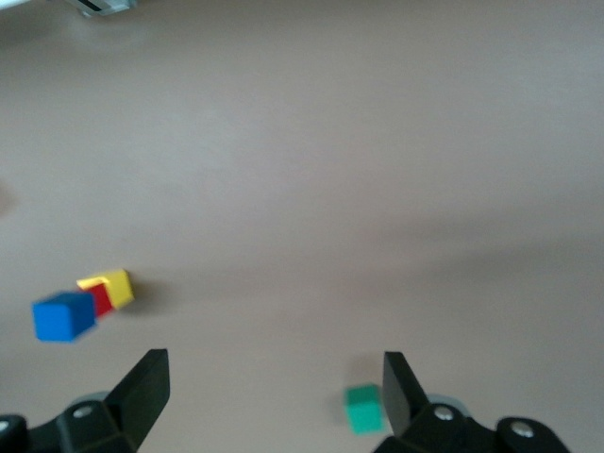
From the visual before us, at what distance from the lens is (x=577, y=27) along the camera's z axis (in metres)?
0.478

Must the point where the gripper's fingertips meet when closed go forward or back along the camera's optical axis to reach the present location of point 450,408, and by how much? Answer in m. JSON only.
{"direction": "back", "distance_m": 0.057}

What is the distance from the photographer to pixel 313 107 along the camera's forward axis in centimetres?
52.5

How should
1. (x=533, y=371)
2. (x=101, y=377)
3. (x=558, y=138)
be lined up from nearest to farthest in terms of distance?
(x=558, y=138), (x=533, y=371), (x=101, y=377)

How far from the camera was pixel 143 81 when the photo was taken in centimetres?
54.2

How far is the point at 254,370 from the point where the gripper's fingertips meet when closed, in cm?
47.6

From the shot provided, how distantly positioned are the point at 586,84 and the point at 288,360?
0.585 m

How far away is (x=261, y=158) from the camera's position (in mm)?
544

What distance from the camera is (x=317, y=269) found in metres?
0.563

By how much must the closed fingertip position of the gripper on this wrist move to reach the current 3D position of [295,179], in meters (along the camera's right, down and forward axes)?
(-0.002, -0.131, 0.380)

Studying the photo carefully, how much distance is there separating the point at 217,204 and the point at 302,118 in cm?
18.2

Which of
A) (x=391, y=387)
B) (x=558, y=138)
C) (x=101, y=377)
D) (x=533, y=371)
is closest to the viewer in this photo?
(x=391, y=387)

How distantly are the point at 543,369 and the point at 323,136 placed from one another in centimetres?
48.8

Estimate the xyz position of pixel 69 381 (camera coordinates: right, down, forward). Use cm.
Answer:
(-41.4, 27.1, 63.8)

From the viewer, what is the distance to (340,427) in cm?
60.3

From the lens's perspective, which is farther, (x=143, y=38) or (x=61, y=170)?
(x=61, y=170)

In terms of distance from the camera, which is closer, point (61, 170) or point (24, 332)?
point (61, 170)

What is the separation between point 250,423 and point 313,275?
28.5cm

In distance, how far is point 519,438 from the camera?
0.093 metres

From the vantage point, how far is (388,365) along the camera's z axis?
0.459ft

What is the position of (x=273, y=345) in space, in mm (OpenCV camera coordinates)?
(-50, 191, 590)

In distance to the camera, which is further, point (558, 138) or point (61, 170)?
point (61, 170)

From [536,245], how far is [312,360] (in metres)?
0.379

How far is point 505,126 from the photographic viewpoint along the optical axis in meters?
0.505

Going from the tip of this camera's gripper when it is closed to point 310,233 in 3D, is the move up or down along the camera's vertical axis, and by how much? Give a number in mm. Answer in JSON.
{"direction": "up", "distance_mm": 51}

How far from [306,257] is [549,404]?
44.3 cm

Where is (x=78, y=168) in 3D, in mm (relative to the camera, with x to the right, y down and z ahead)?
(-357, -94, 573)
